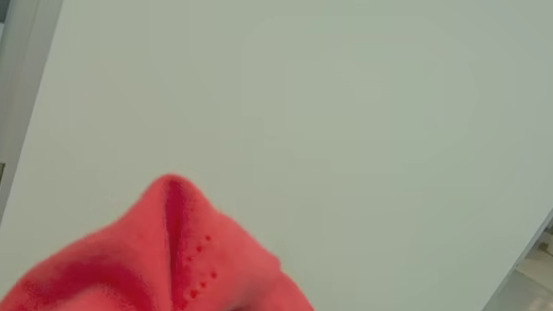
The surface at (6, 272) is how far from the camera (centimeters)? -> 45.3 cm
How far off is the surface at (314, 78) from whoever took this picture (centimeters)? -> 58.9 cm
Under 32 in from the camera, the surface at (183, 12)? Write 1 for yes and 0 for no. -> 1
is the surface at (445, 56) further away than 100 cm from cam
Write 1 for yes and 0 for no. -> 0
